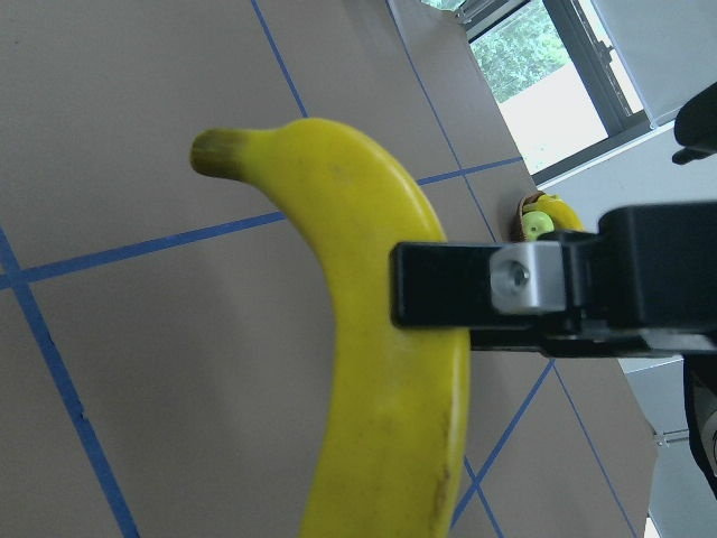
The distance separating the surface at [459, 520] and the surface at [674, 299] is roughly 57 cm.
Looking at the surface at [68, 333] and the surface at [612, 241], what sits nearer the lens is the surface at [612, 241].
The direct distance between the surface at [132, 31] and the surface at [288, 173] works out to 45 cm.
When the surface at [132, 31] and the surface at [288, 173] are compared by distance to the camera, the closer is the surface at [288, 173].
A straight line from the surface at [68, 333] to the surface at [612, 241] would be 36 cm long.
